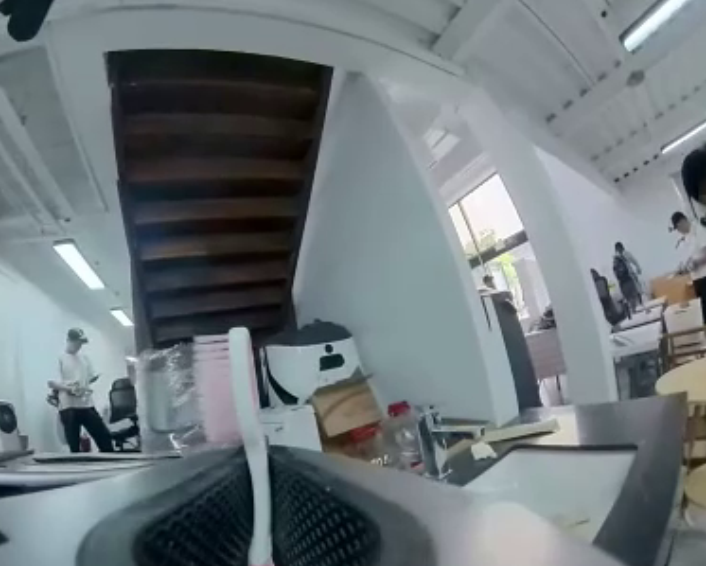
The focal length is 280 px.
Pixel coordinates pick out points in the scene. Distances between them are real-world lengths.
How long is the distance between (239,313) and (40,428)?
2.377 metres

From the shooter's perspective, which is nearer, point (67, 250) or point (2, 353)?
point (2, 353)

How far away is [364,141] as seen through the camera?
1664 mm

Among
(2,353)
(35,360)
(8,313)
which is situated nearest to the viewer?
(2,353)

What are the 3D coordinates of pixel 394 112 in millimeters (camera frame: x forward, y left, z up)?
(1506, -260, 911)

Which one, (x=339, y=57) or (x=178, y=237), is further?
(x=178, y=237)

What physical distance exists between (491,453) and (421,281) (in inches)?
35.63

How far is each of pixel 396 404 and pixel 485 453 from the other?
84.7 centimetres

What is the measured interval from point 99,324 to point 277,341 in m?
4.025

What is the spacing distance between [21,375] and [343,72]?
3.585m

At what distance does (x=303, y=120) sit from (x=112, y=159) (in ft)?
4.326

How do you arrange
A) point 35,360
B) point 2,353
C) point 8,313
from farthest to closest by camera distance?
point 35,360
point 8,313
point 2,353

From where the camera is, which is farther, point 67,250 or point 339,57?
point 67,250

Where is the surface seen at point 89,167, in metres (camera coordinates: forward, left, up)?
(1.338, 1.673, 0.859)

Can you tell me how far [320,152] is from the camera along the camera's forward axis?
2.033 meters

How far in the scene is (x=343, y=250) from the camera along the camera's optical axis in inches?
76.27

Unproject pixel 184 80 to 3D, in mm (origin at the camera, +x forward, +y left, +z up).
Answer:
(1215, 815, 1139)

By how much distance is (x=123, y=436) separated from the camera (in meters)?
2.697

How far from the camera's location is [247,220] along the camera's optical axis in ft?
6.426

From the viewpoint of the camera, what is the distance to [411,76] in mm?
1700

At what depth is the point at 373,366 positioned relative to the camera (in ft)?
5.743

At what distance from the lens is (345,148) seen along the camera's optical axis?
1810 millimetres

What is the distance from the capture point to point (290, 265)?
2366 millimetres
